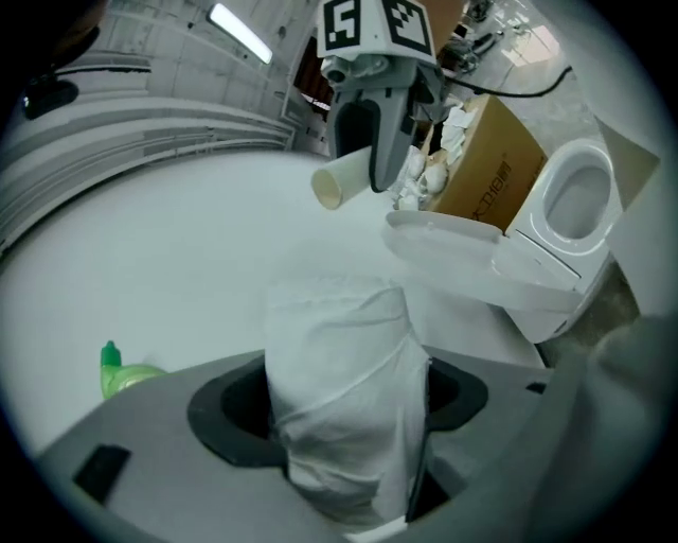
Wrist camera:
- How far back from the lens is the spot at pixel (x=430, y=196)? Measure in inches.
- 28.6 inches
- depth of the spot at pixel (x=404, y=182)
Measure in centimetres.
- 101.4 centimetres
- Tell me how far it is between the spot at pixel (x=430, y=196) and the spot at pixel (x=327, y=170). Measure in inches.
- 32.5 inches
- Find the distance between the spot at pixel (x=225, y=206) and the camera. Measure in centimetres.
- 45.9 centimetres
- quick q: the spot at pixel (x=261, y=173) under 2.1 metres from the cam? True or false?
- true
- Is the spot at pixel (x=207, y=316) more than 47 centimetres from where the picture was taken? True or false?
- false
